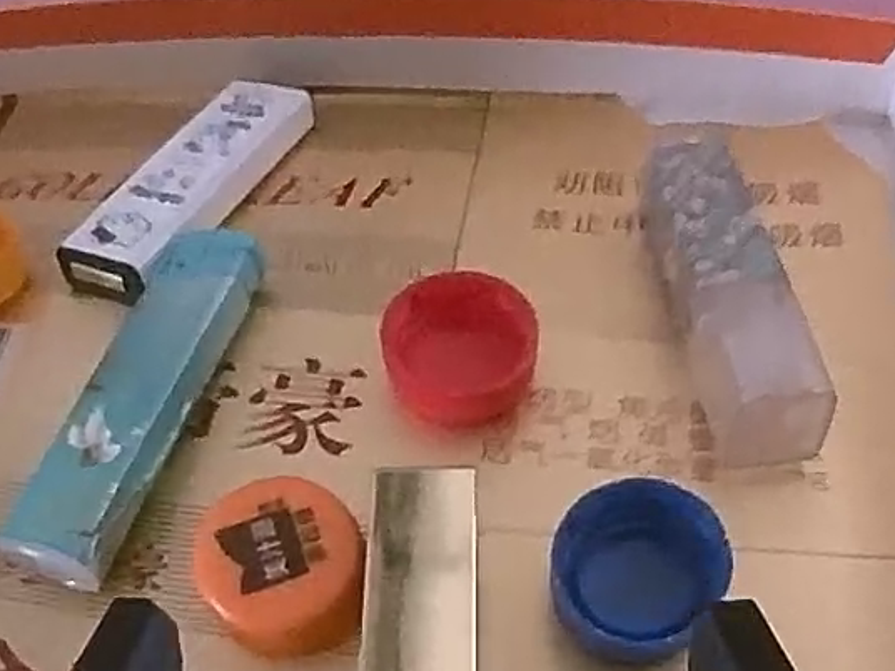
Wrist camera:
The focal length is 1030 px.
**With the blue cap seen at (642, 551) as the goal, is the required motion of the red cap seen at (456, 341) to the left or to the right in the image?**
right

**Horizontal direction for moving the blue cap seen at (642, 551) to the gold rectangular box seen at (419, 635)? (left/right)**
left

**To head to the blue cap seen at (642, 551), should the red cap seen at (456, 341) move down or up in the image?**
down

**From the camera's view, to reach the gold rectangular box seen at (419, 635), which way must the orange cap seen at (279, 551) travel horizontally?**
right

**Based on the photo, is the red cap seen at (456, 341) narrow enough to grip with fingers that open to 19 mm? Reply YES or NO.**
NO

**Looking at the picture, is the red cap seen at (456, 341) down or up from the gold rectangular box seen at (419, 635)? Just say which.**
up

